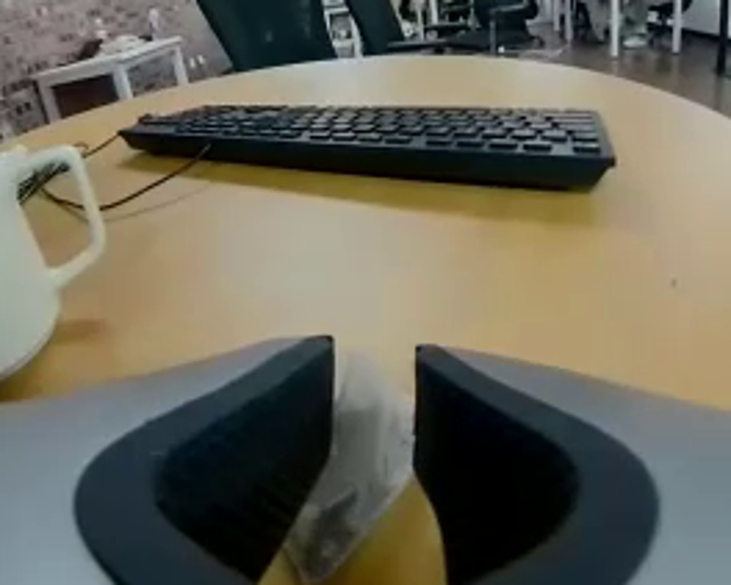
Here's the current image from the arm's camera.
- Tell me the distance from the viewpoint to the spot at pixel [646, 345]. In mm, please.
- About 143 mm
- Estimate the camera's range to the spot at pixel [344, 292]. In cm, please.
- About 19.6 cm
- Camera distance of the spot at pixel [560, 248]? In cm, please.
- About 19.3 cm
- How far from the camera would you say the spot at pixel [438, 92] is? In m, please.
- About 0.409 m
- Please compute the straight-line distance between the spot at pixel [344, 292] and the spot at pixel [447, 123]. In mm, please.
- About 158 mm
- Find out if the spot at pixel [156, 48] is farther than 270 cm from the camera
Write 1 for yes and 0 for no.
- 0
